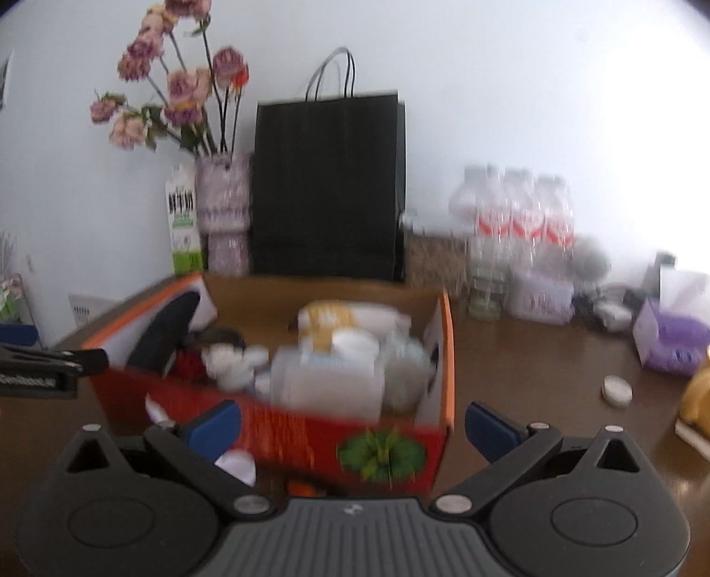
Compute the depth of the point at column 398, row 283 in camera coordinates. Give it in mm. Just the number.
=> 575
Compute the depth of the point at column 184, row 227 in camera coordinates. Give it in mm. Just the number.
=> 653
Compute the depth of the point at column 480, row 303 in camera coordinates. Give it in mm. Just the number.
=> 499
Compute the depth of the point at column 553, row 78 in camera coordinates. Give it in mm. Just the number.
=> 466
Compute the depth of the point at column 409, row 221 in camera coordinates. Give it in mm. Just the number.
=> 530
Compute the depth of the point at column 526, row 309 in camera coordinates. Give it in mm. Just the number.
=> 495
